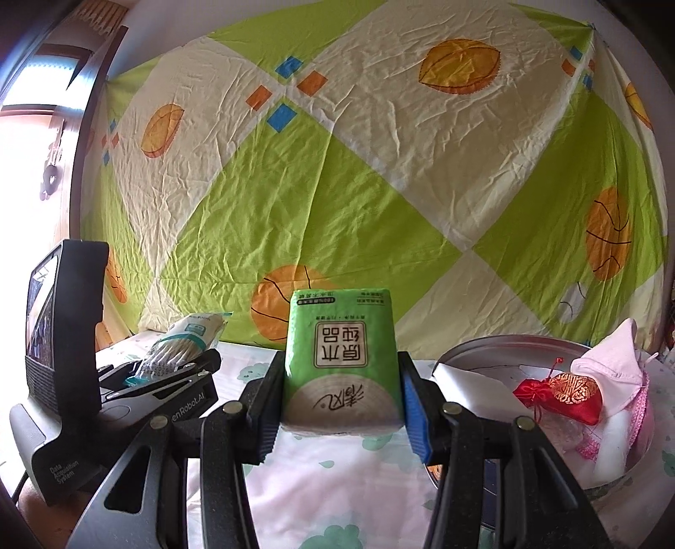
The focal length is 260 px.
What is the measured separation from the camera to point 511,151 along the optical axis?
266 millimetres

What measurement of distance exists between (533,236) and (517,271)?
6.1 cm

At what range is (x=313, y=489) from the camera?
0.17m

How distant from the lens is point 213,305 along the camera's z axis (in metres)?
0.42

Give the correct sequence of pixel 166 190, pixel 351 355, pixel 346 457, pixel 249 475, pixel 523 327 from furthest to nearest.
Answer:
pixel 166 190 > pixel 523 327 > pixel 346 457 > pixel 249 475 > pixel 351 355

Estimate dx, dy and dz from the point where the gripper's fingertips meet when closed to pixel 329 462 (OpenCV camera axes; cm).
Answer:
(-1.1, 12.3, 7.4)

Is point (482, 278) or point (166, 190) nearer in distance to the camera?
point (482, 278)

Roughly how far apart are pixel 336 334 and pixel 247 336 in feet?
1.22

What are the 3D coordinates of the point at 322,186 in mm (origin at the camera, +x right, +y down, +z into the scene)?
(-24, -141, 331)

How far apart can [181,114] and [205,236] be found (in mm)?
271

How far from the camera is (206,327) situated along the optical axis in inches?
8.02

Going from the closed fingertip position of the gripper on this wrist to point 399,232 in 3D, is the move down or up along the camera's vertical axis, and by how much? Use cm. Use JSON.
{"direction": "up", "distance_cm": 11.3}

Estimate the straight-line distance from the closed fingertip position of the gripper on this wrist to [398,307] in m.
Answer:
0.26

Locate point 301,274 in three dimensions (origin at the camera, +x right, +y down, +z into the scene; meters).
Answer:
(-0.057, -0.023, 0.369)

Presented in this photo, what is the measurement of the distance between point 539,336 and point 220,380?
1.554 feet

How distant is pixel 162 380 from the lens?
0.399 ft

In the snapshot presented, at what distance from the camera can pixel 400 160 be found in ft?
0.99

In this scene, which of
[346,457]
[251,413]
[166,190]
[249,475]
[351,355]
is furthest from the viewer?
[166,190]

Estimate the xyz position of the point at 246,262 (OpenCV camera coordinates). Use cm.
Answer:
(-14.6, -4.4, 38.3)

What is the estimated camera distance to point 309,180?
1.093 ft

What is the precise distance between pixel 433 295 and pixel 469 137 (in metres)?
0.24

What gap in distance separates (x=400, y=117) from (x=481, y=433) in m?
0.36

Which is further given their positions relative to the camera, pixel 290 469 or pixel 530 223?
pixel 530 223

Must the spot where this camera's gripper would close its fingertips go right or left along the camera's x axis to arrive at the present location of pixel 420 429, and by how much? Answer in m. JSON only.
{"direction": "right", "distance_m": 0.025}

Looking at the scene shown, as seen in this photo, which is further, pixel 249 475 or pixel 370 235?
pixel 370 235

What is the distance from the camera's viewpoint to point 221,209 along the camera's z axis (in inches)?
14.61

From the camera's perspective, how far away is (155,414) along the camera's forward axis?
0.281 ft
